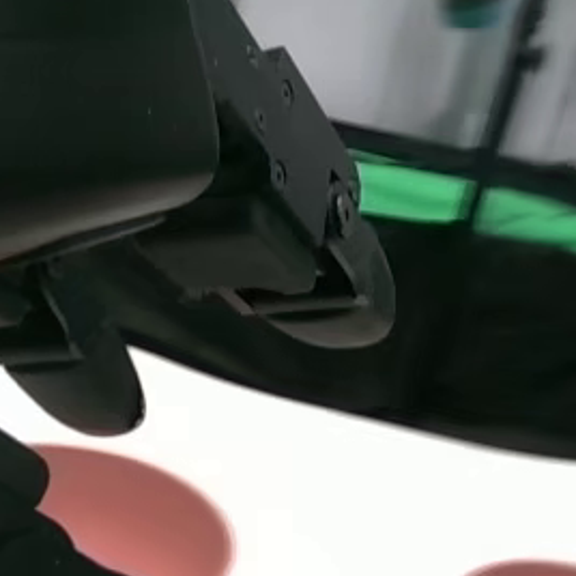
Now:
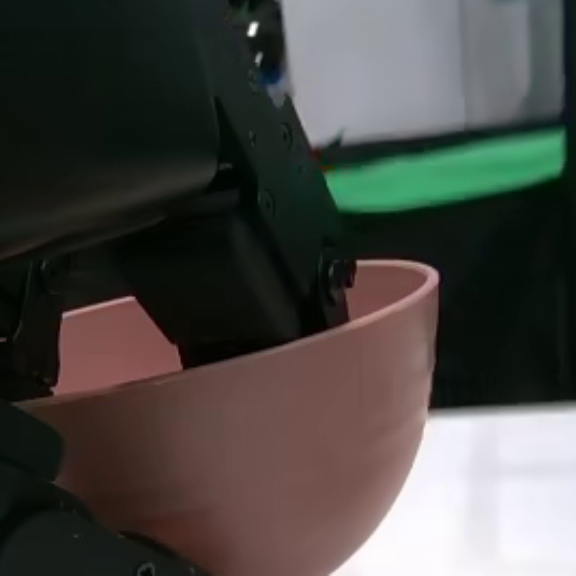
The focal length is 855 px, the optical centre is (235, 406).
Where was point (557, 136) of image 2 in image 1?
[457, 187]
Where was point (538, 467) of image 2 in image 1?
[376, 468]
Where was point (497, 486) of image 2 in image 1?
[344, 475]
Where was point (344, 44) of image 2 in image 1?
out of view
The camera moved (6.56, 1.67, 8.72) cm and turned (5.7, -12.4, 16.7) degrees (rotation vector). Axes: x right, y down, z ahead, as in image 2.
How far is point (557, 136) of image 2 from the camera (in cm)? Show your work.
Same point in image 1: (457, 187)
Lens distortion: small
Without the rotation = (457, 187) rotated by (-5.7, 12.4, -16.7) degrees = (592, 178)
Shift in y = 178 − 136 = 42 px
Pixels from centre = 178 − 406 = -228 px
Depth = (focal length × move down − pixels from centre × move ahead) / shift = (855 × 1.67 − (-228) × 8.72) / 42 = (1427.85 − (-1988.16)) / 42 = 3416.01 / 42 = 81.3 cm
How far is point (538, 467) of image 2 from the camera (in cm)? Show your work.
Same point in image 1: (376, 468)
Lens distortion: small
Without the rotation = (376, 468) rotated by (-5.7, 12.4, -16.7) degrees = (602, 485)
Shift in x = 602 − 538 = 64 px
Pixels from centre = 602 − 235 = 367 px
Depth = (focal length × move right − pixels from centre × move ahead) / shift = (855 × 6.56 − 367 × 8.72) / 64 = (5608.8 − 3200.24) / 64 = 2408.56 / 64 = 37.6 cm
